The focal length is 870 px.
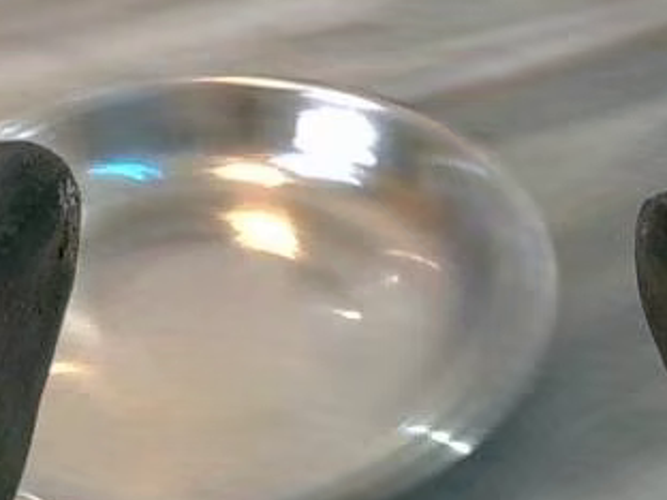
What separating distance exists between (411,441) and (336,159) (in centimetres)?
9.5

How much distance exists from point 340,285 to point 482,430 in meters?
0.06

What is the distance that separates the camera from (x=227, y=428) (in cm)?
20.5

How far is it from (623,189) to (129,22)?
231mm

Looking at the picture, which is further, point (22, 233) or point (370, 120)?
point (370, 120)

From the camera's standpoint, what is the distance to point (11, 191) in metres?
0.08

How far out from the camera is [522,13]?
1.275 ft

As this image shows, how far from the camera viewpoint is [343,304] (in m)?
0.23

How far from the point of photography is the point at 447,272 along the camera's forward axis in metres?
0.23

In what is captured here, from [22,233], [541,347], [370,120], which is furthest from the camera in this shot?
[370,120]

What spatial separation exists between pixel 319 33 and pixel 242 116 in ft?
0.40

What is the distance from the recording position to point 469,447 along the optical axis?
7.78 inches

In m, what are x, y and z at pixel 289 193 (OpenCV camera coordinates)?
(-0.013, -0.017, 0.263)

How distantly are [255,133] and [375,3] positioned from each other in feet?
0.53

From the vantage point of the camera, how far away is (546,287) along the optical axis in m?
0.23

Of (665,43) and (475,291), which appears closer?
(475,291)

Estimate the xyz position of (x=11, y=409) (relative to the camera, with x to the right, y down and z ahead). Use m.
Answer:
(-0.030, 0.015, 0.082)

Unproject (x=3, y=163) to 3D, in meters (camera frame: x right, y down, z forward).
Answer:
(-0.034, -0.009, 0.088)

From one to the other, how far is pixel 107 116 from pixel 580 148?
0.16 m

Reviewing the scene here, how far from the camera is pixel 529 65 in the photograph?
35.0 centimetres

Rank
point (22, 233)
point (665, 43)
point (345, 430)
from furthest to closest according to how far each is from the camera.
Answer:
point (665, 43)
point (345, 430)
point (22, 233)

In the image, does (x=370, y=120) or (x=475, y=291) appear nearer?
(x=475, y=291)

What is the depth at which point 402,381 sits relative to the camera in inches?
8.23
